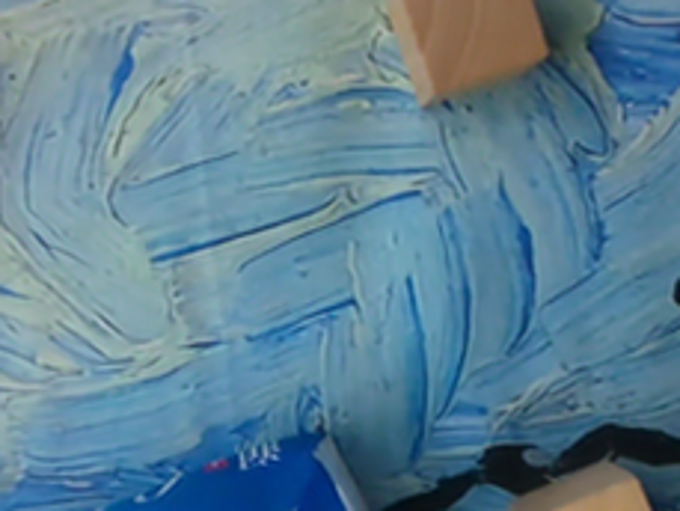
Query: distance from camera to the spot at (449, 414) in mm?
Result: about 354 mm
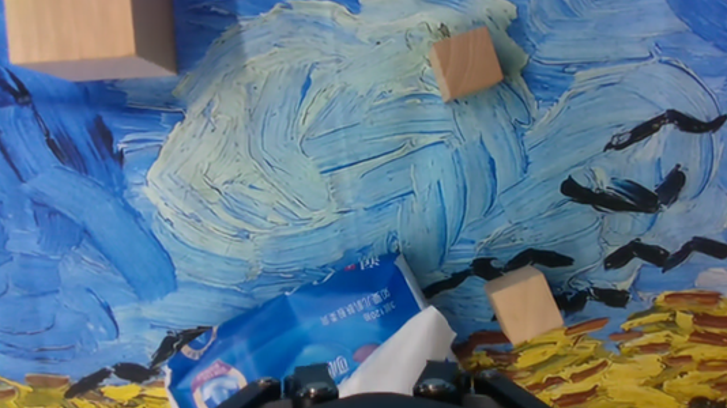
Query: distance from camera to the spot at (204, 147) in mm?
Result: about 350 mm
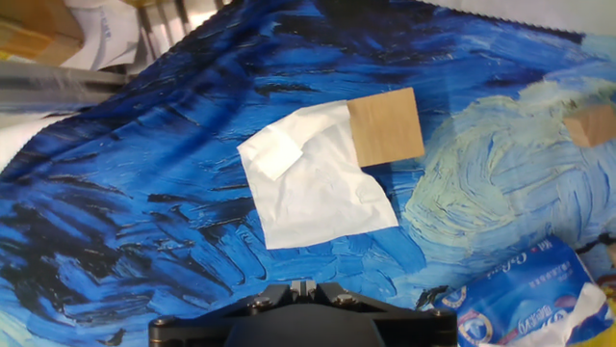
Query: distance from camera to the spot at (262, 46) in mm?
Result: about 430 mm
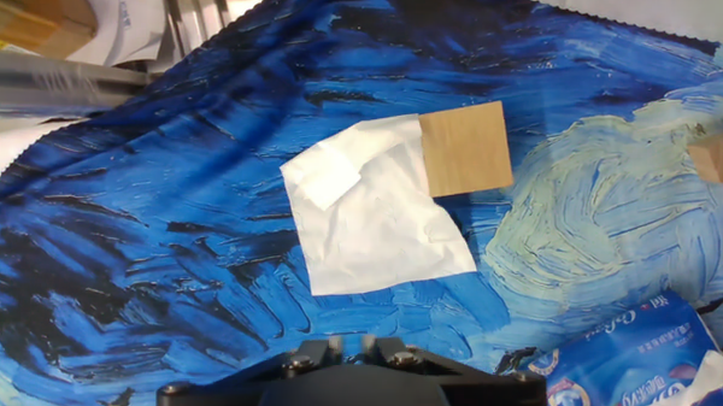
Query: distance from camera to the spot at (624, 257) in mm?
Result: about 437 mm
